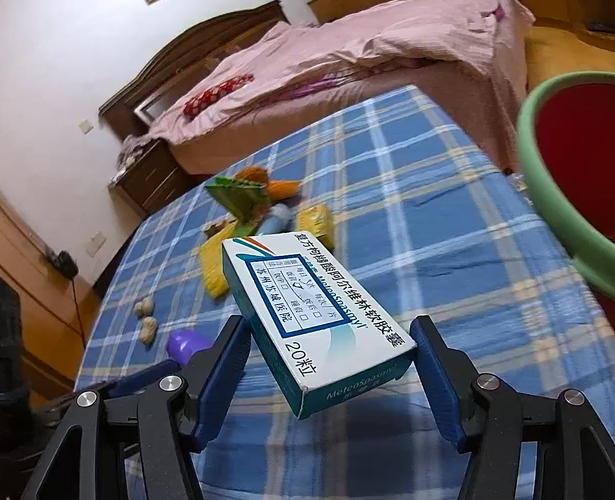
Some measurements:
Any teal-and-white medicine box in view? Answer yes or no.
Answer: Yes.
